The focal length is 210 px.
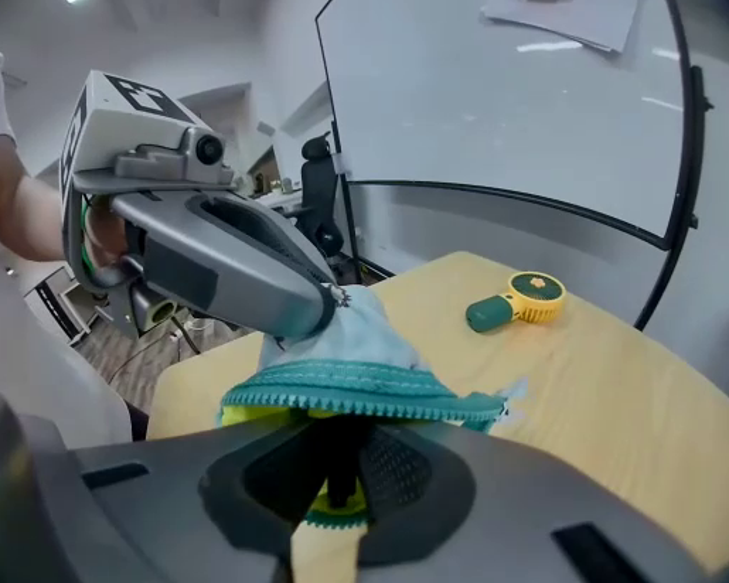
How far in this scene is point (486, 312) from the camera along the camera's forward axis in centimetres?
23.3

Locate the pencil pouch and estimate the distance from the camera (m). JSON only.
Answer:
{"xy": [356, 350], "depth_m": 0.089}

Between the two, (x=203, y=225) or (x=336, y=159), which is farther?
(x=336, y=159)

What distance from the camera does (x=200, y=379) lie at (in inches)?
8.22

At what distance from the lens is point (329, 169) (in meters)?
1.281

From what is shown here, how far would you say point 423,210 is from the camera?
1083mm

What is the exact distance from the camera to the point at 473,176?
1.669 feet

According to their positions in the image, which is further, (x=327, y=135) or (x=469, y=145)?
(x=327, y=135)

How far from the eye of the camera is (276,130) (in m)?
1.958

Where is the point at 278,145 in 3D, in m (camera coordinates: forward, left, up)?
(2.288, 1.057, 1.875)

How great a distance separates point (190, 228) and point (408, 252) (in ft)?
4.315

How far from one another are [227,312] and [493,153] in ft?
2.030

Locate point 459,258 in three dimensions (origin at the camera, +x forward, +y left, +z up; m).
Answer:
(0.429, -0.198, 0.070)

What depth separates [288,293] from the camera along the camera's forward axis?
90 mm

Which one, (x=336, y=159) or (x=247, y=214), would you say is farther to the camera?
(x=336, y=159)

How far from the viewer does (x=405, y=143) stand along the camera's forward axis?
63.7 centimetres

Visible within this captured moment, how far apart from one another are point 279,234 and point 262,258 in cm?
3.2

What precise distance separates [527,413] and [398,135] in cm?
80.5

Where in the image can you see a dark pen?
[343, 437]
